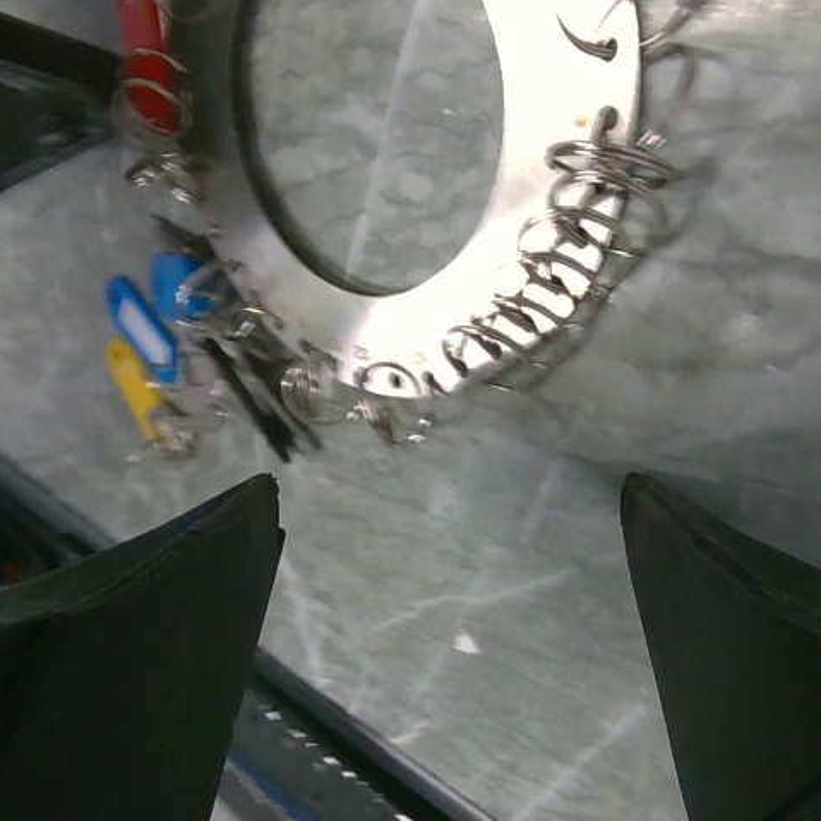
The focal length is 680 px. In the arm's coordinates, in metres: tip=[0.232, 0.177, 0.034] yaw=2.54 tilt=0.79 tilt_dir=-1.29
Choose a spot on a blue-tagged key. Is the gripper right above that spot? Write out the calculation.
Blue-tagged key: pixel (136, 316)
Spot straight below the gripper: (516, 448)
Error right in the picture ≈ -0.168 m
Error up in the picture ≈ 0.008 m
Picture right, in the arm's axes = (cos(yaw), sin(yaw)) = (cos(2.54), sin(2.54)) = (-0.824, 0.566)
Picture up, in the arm's axes = (-sin(yaw), cos(yaw)) = (-0.566, -0.824)
Move = error right × picture right + error up × picture up = -0.168 × (-0.824, 0.566) + 0.008 × (-0.566, -0.824) = (0.134, -0.102) m
Goal = tip + move = (0.232, 0.177) + (0.134, -0.102) = (0.366, 0.075) m
Length of the move = √(0.134² + (-0.102)²) = 0.168 m
Lined up (within 0.02 m)? 0.168 ≥ 0.02, so no
